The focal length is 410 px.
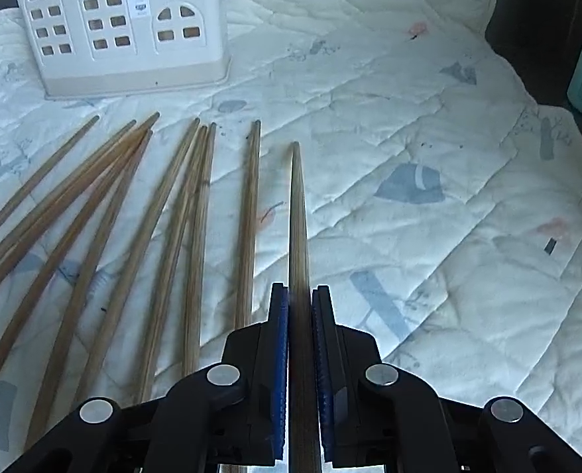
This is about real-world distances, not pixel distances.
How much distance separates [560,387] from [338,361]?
15.2 cm

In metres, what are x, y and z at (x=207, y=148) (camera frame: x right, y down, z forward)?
(-0.058, -0.060, 0.272)

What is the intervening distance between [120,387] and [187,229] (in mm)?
99

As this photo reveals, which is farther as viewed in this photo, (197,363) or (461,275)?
(461,275)

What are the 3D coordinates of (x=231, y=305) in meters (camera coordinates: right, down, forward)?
(-0.030, 0.034, 0.199)

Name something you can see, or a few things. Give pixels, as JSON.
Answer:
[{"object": "raised chopstick", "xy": [299, 275]}]

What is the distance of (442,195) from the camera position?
242 mm

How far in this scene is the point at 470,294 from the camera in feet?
0.647

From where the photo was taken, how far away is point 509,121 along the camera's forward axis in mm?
291

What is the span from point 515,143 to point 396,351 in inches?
7.75

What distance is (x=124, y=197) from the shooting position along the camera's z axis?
246 mm

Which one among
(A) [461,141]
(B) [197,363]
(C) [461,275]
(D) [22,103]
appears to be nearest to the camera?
(B) [197,363]

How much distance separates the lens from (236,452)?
0.063 m

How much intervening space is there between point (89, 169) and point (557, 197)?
1.085ft

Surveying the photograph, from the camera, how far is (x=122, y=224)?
233 mm

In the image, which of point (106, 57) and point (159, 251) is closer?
point (159, 251)

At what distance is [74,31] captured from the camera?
284 mm

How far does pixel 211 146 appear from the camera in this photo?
0.901ft
